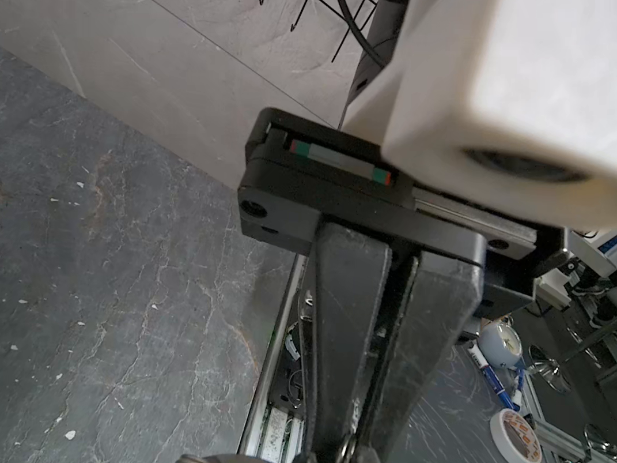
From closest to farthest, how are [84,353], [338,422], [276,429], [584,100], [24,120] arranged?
[584,100] < [338,422] < [84,353] < [276,429] < [24,120]

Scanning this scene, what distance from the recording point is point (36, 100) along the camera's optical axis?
0.63 meters

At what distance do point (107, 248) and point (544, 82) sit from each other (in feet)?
1.79

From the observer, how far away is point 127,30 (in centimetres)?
69.4

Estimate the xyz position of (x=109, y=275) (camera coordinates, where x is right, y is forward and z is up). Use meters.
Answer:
(-0.238, 0.484, -0.052)

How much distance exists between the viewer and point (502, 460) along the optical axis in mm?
595

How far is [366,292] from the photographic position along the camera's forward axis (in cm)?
9.9

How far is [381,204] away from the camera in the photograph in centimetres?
10.4

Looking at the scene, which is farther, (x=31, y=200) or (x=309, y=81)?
(x=309, y=81)

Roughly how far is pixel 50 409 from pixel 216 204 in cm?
38.2

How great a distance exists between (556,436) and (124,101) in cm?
100.4

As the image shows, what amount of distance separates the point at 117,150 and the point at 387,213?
2.116ft

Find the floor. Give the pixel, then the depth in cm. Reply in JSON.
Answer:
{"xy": [21, 226], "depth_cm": 47.3}

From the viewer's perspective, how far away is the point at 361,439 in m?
0.10

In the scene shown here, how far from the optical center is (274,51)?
26.21 inches

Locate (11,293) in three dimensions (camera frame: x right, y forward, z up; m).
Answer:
(-0.301, 0.415, -0.061)

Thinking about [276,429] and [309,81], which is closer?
[276,429]

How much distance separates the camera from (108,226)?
535 millimetres
